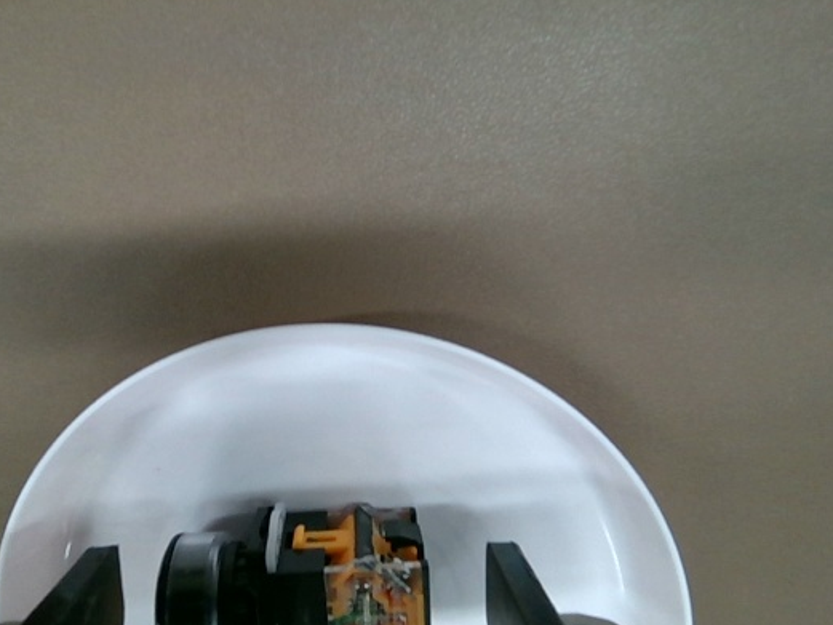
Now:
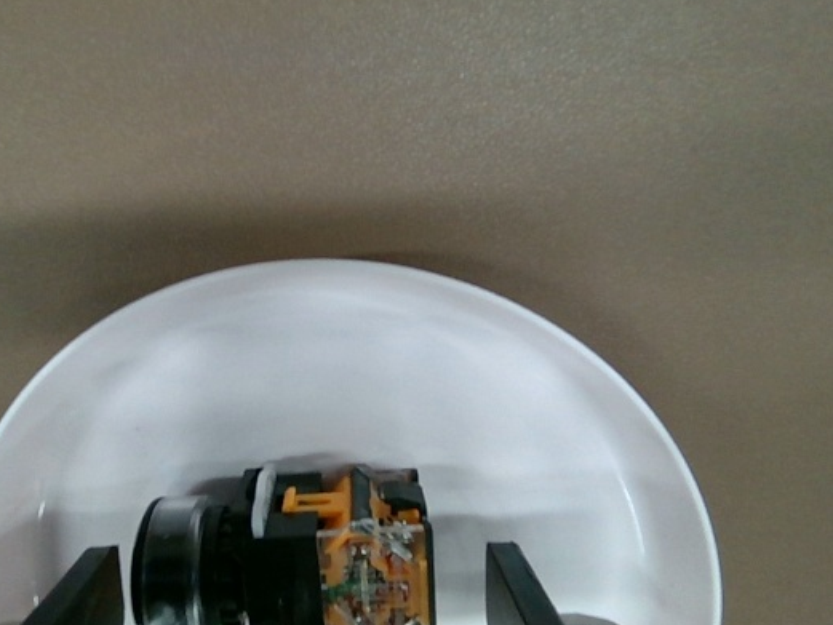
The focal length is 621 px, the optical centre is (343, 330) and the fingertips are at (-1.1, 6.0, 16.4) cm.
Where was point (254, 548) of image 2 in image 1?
[267, 582]
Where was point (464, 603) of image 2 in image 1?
out of view
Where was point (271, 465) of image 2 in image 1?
[281, 504]
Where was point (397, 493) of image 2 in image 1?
[397, 531]
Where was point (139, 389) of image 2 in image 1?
[162, 431]
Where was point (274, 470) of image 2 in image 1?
[284, 509]
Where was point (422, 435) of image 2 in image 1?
[420, 476]
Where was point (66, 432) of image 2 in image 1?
[94, 472]
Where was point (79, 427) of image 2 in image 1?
[107, 467]
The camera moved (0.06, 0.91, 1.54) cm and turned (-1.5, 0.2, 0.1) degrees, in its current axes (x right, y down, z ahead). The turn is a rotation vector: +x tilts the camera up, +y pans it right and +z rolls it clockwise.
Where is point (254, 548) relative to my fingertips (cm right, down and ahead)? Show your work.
Same point in image 1: (267, 582)
Lens distortion: small
Corrected for the turn = (267, 582) rotated by (1.5, -0.2, -0.1) degrees = (266, 563)
Disparity in y = 563 - 548 = 15 px
Pixels from centre = 563 - 330 = 233 px
Depth = (focal length * move down - pixels from centre * move ahead) / disparity = (621 * 0.91 - 233 * 1.54) / 15 = (565.11 - 358.82) / 15 = 206.29 / 15 = 13.8 cm
Right of the camera = (x - centre x) * depth / focal length = (254 - 343) * 13.8 / 621 = -2.0 cm
Down from the camera = (y - centre y) * depth / focal length = (548 - 330) * 13.8 / 621 = 4.8 cm
Offset = (right, down, depth) - fingertips = (-2.0, 4.8, 13.8) - (-1.1, 6.0, 16.4) = (-0.9, -1.2, -2.6) cm
Between the fingers? maybe
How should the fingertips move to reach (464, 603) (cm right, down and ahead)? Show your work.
Same point in image 1: out of view, so can't triangulate
Depth by eye: about 16.5 cm
Right of the camera = (x - centre x) * depth / focal length = (464 - 343) * 16.5 / 621 = 3.2 cm
Down from the camera = (y - centre y) * depth / focal length = (603 - 330) * 16.5 / 621 = 7.3 cm
Offset = (right, down, depth) - fingertips = (3.2, 7.3, 16.5) - (-1.1, 6.0, 16.4) = (4.3, 1.3, 0.1) cm
Between the fingers? maybe
